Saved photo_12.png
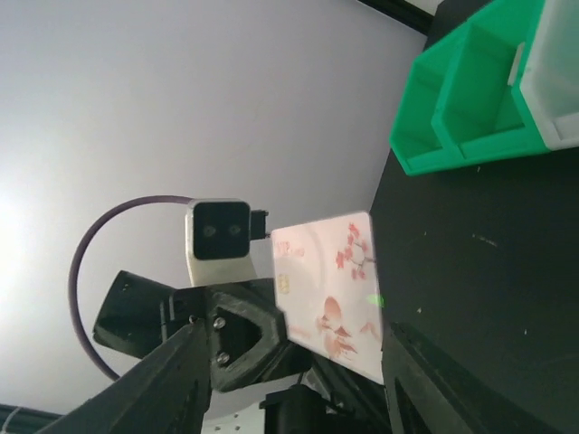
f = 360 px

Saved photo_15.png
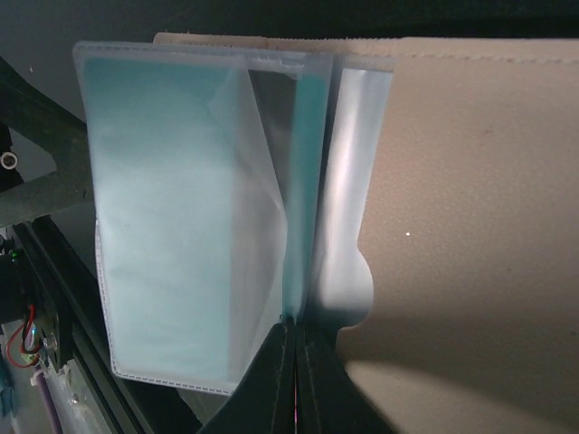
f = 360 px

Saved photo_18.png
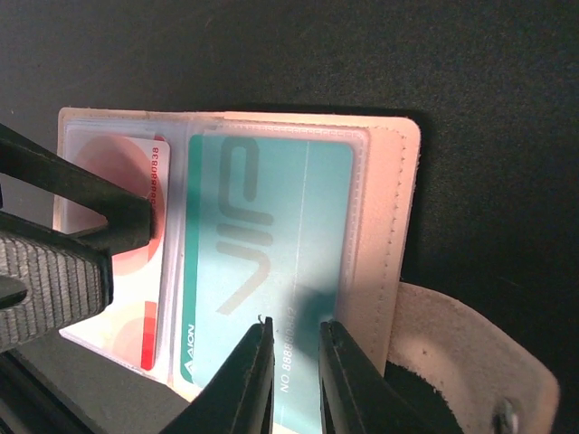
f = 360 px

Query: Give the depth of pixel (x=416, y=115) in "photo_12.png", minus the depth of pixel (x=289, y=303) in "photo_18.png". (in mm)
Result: 448
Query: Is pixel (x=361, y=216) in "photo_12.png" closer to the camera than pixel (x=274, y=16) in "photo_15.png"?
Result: nope
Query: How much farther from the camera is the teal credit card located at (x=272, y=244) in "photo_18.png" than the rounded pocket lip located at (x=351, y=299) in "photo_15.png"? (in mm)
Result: 25
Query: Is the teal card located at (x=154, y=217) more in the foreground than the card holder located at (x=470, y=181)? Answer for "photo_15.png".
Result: nope
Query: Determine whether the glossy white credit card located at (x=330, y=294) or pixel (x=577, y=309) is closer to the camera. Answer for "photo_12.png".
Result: glossy white credit card located at (x=330, y=294)
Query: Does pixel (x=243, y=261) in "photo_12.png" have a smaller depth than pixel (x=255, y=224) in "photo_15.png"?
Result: nope
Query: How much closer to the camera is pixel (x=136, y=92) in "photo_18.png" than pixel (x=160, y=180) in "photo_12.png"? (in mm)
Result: 545
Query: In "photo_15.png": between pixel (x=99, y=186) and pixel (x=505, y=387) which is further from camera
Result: pixel (x=99, y=186)
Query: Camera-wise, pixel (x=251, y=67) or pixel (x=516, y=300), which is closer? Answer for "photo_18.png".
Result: pixel (x=516, y=300)
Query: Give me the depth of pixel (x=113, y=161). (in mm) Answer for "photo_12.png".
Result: 665
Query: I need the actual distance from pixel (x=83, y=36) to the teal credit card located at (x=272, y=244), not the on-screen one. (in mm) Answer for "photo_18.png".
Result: 135
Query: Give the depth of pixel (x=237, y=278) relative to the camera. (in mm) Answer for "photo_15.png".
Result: 90
